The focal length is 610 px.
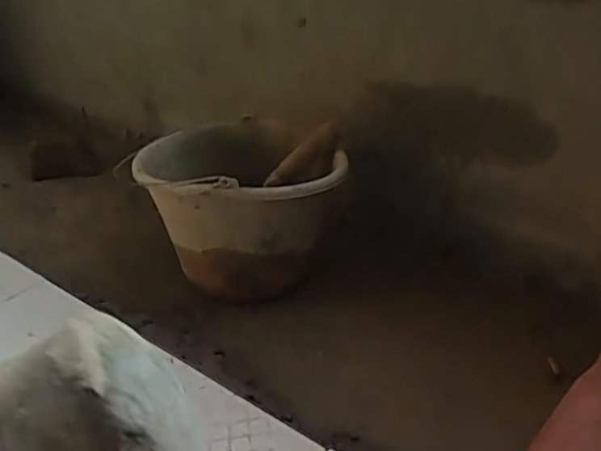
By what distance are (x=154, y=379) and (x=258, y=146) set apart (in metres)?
0.83

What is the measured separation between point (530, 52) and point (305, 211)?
0.33m

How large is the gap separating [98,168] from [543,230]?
96.4 centimetres

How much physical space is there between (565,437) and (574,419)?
1.3 cm

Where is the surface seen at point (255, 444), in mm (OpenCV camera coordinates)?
(-46, 227, 637)

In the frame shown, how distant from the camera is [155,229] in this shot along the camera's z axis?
1.07m

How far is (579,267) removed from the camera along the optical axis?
34.38 inches

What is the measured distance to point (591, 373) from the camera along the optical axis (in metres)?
0.36

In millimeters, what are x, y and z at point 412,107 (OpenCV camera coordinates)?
(161, -170, 883)

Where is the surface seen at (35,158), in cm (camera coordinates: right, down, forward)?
(-54.5, -13.7, 126.2)

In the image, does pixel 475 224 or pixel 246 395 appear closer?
pixel 246 395

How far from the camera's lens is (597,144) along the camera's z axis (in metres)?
0.79

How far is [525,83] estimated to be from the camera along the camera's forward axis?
29.63 inches

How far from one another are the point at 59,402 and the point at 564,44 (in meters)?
0.71

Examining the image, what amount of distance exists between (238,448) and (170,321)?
260 millimetres

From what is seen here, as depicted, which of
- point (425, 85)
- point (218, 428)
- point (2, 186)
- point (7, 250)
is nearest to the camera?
point (218, 428)

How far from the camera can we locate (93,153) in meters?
1.34

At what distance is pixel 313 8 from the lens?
94.6cm

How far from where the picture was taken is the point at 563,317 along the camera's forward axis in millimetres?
867

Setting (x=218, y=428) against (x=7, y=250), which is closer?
(x=218, y=428)

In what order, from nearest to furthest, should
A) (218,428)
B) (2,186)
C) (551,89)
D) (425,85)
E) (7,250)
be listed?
(218,428)
(551,89)
(425,85)
(7,250)
(2,186)

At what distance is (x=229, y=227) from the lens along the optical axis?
80.4cm

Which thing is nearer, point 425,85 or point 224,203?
point 224,203
